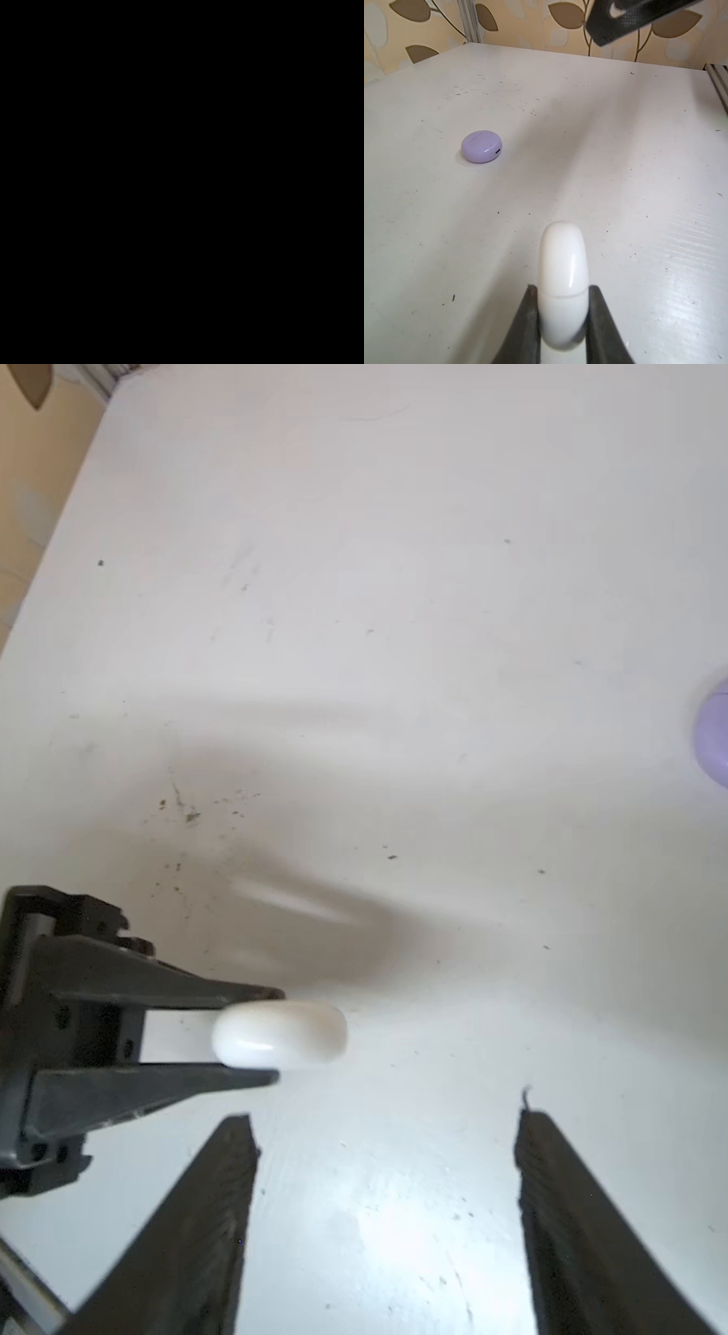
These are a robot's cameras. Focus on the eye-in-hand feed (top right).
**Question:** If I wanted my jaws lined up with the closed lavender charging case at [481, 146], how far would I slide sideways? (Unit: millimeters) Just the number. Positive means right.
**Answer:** -99

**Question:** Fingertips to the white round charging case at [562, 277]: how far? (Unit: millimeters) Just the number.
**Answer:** 24

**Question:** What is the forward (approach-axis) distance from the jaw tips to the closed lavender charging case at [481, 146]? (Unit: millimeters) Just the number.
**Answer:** 182

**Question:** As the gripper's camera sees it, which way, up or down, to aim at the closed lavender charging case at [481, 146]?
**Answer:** up

